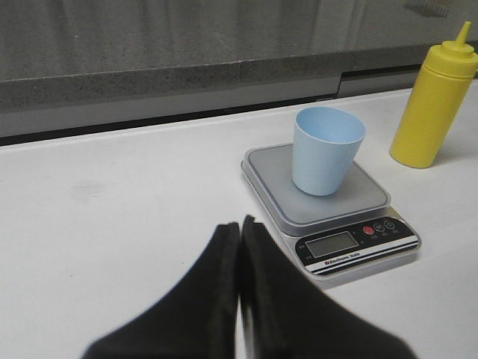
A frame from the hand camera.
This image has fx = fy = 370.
Q1. would the cup seen at 329,134 be more than 4 inches across
Reply YES or NO.
A1. NO

